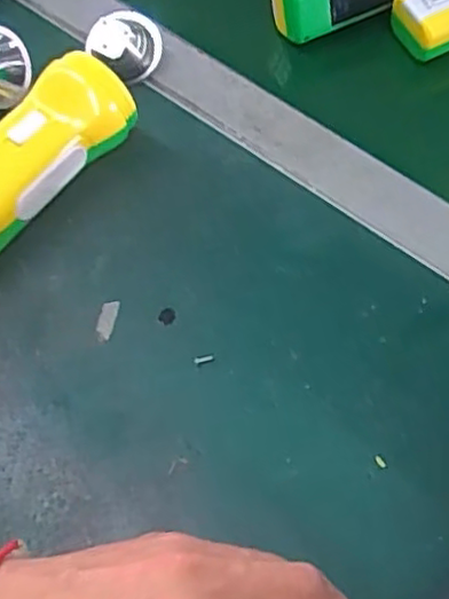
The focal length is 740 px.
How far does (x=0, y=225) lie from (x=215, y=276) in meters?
0.106

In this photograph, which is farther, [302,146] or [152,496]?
[302,146]

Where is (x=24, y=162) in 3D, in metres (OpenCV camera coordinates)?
(-0.096, -0.067, 0.363)

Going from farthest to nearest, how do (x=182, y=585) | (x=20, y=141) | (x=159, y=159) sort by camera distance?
(x=159, y=159) > (x=20, y=141) > (x=182, y=585)

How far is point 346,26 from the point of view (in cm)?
46.2

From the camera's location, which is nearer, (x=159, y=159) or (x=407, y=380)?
(x=407, y=380)

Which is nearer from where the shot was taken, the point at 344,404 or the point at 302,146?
the point at 344,404

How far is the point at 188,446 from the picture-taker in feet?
1.119

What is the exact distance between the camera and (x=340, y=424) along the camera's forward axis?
1.124 feet

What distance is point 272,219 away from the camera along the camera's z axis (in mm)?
395

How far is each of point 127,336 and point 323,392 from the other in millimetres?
99

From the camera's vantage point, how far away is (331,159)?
413 millimetres

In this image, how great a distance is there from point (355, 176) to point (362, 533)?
18.9cm

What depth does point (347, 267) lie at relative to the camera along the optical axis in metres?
0.380

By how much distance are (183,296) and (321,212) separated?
0.089 meters

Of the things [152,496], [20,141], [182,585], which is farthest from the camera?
[20,141]

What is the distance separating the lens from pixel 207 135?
0.424m

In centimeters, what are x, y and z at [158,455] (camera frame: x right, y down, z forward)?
(-2.9, 7.0, 34.0)

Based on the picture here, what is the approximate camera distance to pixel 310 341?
36.1 centimetres

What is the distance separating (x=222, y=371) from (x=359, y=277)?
86 mm

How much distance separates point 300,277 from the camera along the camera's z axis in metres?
0.378

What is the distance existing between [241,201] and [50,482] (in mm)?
170

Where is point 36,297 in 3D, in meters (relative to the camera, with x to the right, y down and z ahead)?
(-0.093, -0.002, 0.377)
